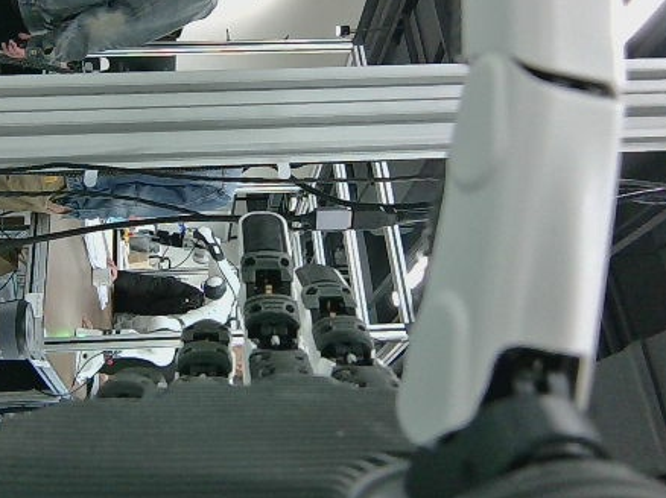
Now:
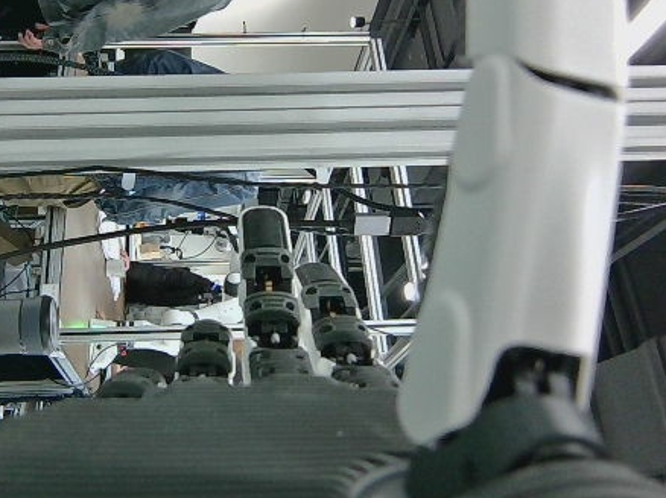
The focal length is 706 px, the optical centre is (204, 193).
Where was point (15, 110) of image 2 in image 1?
out of view
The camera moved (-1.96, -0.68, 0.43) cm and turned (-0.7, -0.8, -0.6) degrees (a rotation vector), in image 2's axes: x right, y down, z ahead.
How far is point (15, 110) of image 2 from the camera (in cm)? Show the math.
Match in image 1: out of view, so can't triangulate
Depth by eye ≈ 45.5 cm
